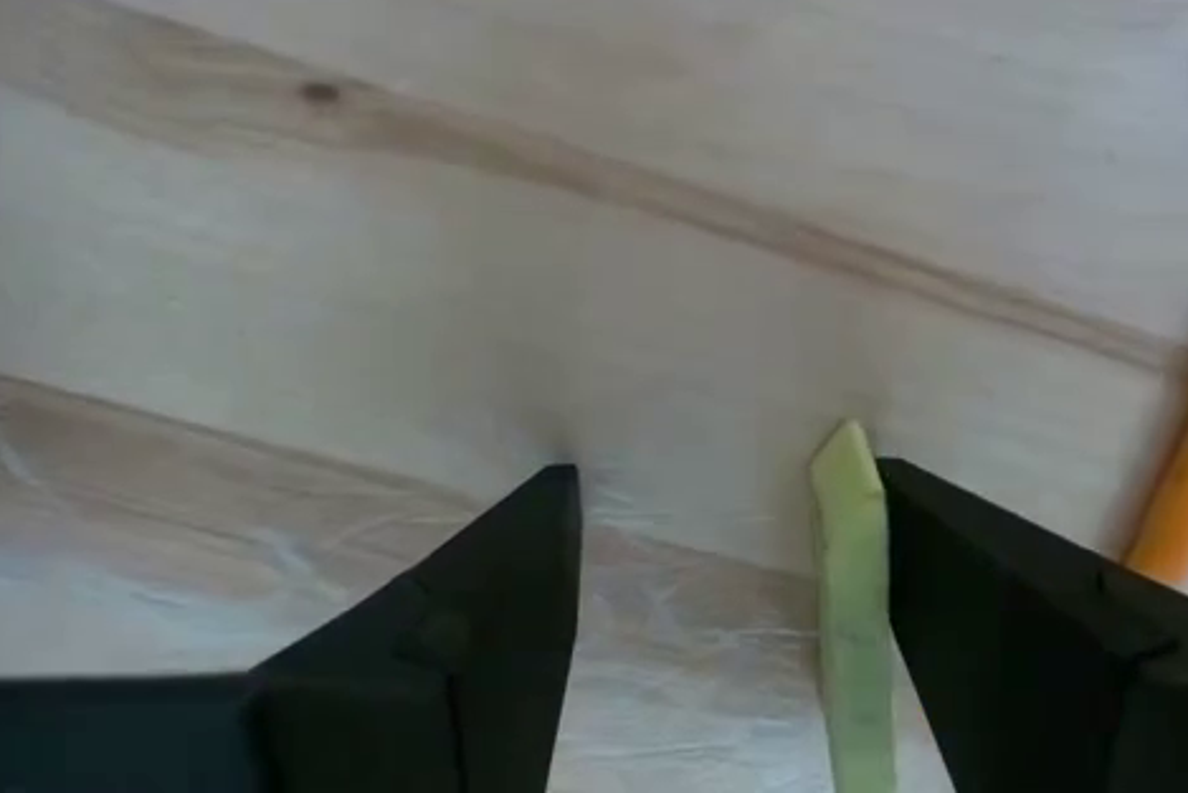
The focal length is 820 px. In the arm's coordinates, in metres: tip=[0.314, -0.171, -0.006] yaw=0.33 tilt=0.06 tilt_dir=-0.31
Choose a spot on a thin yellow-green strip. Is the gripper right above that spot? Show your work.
Thin yellow-green strip: pixel (847, 591)
Going straight down, the gripper lands at: (714, 484)
Offset right in the image ≈ 0.015 m
Offset up in the image ≈ -0.008 m
Image right, in the arm's axes = (cos(yaw), sin(yaw)) = (cos(0.33), sin(0.33)) = (0.946, 0.324)
Image up, in the arm's axes = (-sin(yaw), cos(yaw)) = (-0.324, 0.946)
Move = offset right × image right + offset up × image up = 0.015 × (0.946, 0.324) + (-0.008) × (-0.324, 0.946) = (0.017, -0.003) m
Goal = tip + move = (0.314, -0.171) + (0.017, -0.003) = (0.331, -0.174) m
Length of the move = √(0.017² + (-0.003)²) = 0.017 m
Lined up (within 0.02 m)? 0.017 < 0.02, so yes
